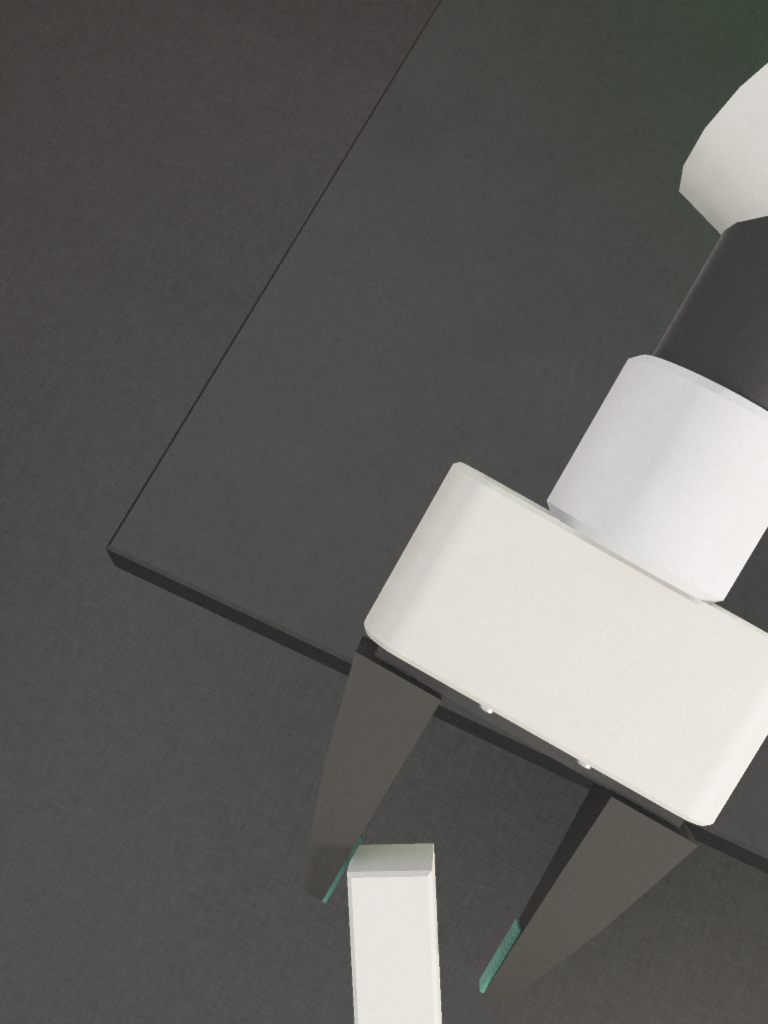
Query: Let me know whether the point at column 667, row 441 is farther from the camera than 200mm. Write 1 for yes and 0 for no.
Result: 1
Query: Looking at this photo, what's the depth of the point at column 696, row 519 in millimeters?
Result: It's about 334mm away.
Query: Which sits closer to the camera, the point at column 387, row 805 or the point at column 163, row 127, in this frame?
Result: The point at column 387, row 805, I think.
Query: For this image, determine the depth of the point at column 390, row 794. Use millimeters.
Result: It's roughly 1279mm from the lens.
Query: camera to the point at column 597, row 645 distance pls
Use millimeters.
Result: Its depth is about 348mm.
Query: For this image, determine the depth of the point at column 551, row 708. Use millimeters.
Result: 351mm, roughly.
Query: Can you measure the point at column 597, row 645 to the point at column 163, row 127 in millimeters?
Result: Straight line: 1443mm.
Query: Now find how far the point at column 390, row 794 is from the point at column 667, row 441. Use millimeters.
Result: Roughly 1002mm in a straight line.
